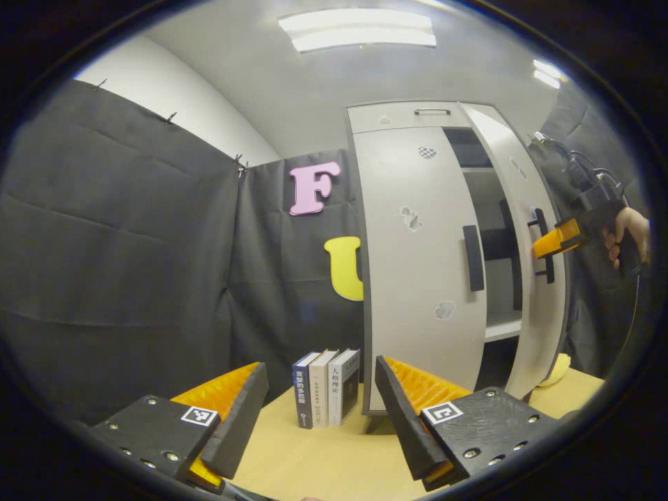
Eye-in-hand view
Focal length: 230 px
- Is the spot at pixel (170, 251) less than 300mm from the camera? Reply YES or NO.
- NO
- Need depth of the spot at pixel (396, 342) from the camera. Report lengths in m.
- ~0.416m
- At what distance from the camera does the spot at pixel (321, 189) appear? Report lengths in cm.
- ~105.7cm
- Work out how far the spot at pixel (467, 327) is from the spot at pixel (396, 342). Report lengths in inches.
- ~6.2in
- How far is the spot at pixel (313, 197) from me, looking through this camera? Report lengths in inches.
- ~42.0in
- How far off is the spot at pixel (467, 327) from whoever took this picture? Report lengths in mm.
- ~382mm
